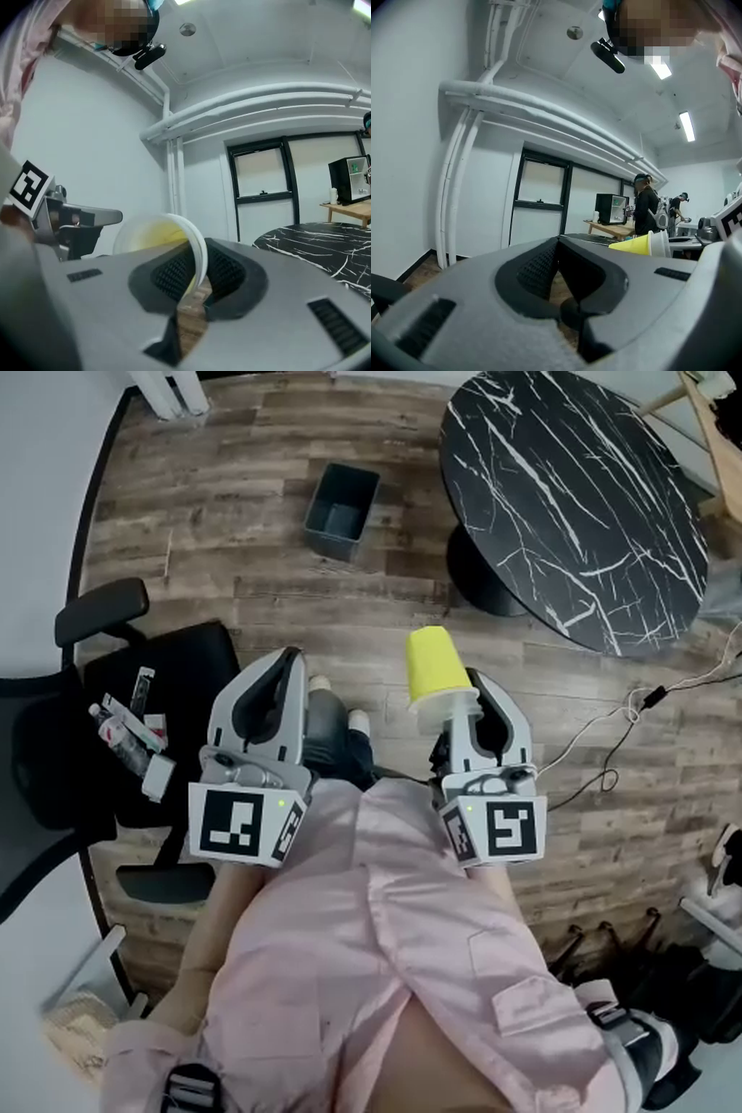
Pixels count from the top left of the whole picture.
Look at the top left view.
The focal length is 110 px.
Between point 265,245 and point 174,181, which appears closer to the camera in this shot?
point 265,245

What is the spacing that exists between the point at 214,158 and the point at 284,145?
3.596 ft

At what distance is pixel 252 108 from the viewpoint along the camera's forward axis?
0.97 meters

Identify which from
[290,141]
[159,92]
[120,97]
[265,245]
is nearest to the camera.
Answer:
[265,245]

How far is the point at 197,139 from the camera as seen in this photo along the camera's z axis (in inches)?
65.28

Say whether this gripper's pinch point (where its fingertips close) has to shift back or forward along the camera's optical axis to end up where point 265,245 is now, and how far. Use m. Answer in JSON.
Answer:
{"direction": "forward", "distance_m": 0.372}

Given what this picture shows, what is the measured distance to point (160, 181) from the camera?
1.86m

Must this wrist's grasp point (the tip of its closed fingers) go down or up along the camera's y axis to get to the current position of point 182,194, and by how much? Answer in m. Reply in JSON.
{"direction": "down", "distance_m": 0.063}

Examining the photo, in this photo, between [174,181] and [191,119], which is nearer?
[191,119]

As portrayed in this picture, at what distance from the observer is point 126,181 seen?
1362mm

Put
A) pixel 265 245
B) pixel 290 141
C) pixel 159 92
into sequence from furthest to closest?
pixel 159 92 → pixel 290 141 → pixel 265 245

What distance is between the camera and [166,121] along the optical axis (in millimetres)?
1282

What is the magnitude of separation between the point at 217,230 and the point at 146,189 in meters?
1.18

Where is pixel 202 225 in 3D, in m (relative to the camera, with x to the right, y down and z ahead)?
(0.243, 0.596, 1.549)

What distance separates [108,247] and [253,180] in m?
2.08

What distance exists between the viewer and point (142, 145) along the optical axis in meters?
1.63

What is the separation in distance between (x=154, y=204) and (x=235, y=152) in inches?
59.57

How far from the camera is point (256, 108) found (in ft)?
3.13

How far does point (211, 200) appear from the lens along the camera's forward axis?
1.50m

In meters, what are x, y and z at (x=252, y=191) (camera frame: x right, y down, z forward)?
(1.013, 0.098, 1.475)

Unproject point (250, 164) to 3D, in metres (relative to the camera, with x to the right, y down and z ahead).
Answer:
(1.009, -0.323, 1.494)

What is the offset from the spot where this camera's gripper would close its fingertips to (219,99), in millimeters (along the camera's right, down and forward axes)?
(322, -961, 830)

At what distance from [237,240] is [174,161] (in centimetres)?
154.4

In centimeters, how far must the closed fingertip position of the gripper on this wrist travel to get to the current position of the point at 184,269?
3.5

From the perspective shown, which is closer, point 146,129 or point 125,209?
point 125,209

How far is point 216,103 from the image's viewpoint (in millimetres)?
975

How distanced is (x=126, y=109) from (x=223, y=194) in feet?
6.27
